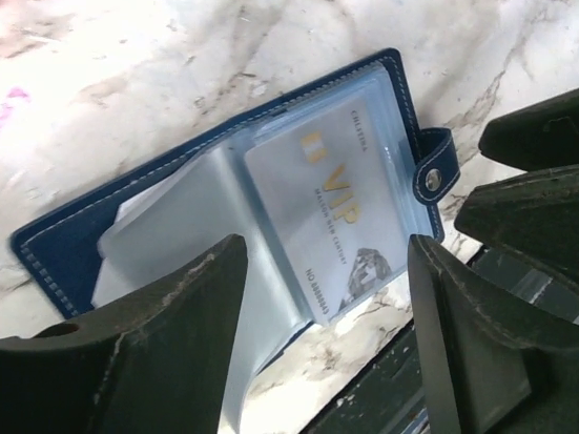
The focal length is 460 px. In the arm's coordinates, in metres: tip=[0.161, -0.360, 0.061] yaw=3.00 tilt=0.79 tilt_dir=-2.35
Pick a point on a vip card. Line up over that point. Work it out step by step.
Vip card: at (343, 203)
Where the gripper would land: (283, 214)
Offset right in the image ≈ 0.027 m
Offset up in the image ≈ 0.001 m
Image right, in the arm's axes = (cos(yaw), sin(yaw)) = (cos(3.00), sin(3.00)) = (-0.990, 0.141)
Image up, in the arm's axes = (-sin(yaw), cos(yaw)) = (-0.141, -0.990)
Move = offset right * image right + offset up * image up = 0.027 * (-0.990, 0.141) + 0.001 * (-0.141, -0.990) = (-0.027, 0.003) m
Goal = tip + move = (0.161, -0.360) + (-0.027, 0.003) = (0.134, -0.357) m
Length of the move = sqrt((-0.027)^2 + 0.003^2) = 0.027 m
Lined up before moving (within 0.02 m)? 0.027 >= 0.02, so no
